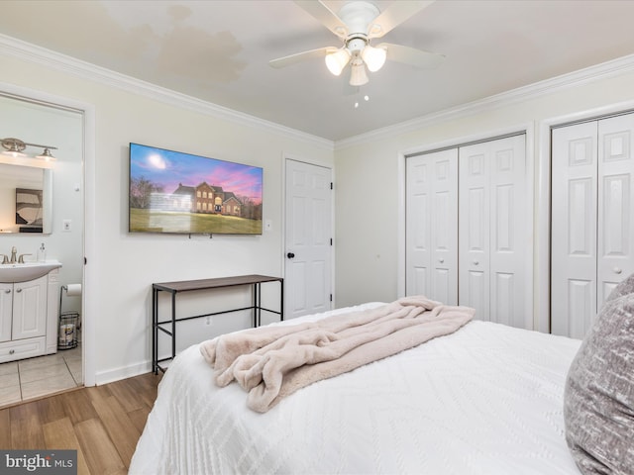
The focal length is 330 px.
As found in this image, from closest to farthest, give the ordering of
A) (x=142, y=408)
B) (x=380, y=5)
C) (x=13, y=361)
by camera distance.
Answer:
(x=380, y=5) < (x=142, y=408) < (x=13, y=361)

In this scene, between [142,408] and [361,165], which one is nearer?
[142,408]

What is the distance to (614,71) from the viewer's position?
2416mm

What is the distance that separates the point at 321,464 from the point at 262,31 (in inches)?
87.7

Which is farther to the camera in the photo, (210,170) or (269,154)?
(269,154)

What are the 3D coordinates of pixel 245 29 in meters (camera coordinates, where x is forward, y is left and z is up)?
(2.02, 0.44, 1.27)

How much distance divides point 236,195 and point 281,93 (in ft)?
3.48

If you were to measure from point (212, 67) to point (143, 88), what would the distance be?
700 mm

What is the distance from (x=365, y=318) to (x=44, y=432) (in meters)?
1.95

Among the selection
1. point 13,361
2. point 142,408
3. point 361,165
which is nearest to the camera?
point 142,408

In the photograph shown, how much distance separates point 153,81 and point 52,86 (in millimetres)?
678

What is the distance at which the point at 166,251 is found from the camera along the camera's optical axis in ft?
9.53

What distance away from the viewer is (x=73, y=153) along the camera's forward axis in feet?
12.3

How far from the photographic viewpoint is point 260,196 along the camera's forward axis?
11.5 feet

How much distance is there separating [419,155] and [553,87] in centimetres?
127

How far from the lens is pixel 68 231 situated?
372 cm

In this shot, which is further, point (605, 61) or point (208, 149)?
point (208, 149)

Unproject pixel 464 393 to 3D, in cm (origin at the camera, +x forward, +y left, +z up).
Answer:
(109, -48, -51)

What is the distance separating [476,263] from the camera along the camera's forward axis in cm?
318

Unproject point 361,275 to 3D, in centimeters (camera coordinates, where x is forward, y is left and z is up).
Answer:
(407, -54, -47)

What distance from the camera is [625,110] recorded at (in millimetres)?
2396

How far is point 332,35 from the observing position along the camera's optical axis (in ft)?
6.86

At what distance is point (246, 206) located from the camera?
11.1 ft
